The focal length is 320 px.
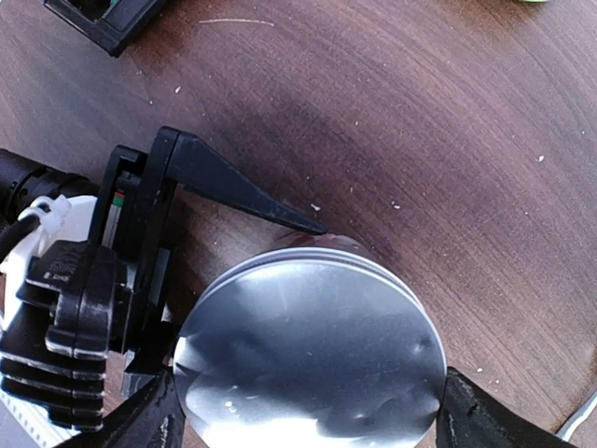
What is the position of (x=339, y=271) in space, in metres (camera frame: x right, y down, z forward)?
(0.009, 0.013, 0.083)

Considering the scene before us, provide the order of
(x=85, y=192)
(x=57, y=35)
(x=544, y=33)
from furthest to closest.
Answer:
1. (x=57, y=35)
2. (x=544, y=33)
3. (x=85, y=192)

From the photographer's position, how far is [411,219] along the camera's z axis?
0.593 feet

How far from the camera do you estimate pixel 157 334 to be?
0.158m

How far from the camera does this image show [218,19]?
185 millimetres

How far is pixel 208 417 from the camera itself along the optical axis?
3.35 inches

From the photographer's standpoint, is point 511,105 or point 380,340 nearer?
point 380,340

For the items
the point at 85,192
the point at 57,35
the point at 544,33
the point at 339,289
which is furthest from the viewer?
the point at 57,35

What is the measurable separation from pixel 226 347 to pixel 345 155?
13.2 centimetres

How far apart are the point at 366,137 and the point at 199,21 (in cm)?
14.5

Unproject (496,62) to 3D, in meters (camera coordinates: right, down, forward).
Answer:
(0.134, -0.111, 0.171)

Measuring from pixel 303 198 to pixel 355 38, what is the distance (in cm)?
11.0

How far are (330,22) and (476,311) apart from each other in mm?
211

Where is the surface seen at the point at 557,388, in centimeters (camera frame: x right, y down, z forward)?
(20.8, 13.6, 17.4)

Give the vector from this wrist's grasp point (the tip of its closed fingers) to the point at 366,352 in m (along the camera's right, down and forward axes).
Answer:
(0.016, -0.018, -0.009)

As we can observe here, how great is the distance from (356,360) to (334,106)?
14.7 centimetres

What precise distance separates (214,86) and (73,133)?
0.411ft

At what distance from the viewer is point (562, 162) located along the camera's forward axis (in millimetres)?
170

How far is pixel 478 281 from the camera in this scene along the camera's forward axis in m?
0.178

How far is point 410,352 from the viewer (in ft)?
0.272

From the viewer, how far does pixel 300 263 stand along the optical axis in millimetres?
83

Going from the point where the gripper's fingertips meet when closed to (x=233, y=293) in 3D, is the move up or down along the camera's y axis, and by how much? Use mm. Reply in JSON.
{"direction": "up", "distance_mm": 35}

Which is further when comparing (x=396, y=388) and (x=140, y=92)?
(x=140, y=92)

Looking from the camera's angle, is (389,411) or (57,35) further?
(57,35)

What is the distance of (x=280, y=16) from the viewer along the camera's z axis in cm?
18.2

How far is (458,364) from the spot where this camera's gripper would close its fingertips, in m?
0.142

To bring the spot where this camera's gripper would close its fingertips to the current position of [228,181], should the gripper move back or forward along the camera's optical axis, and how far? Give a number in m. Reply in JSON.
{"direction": "forward", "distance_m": 0.035}
